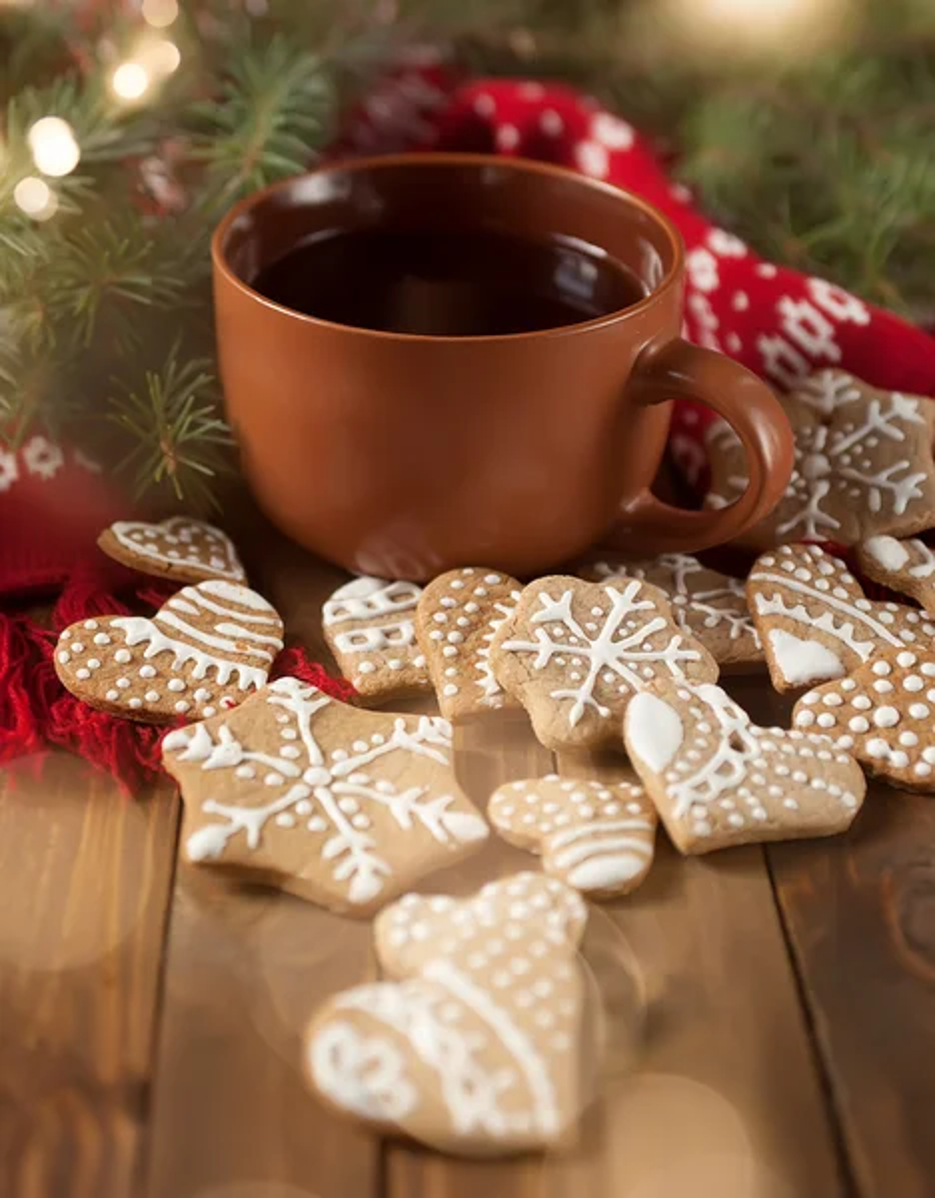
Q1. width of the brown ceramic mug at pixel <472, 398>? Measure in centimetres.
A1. 13.2 cm

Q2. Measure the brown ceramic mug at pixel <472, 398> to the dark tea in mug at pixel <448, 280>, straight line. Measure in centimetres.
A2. 6.7 cm

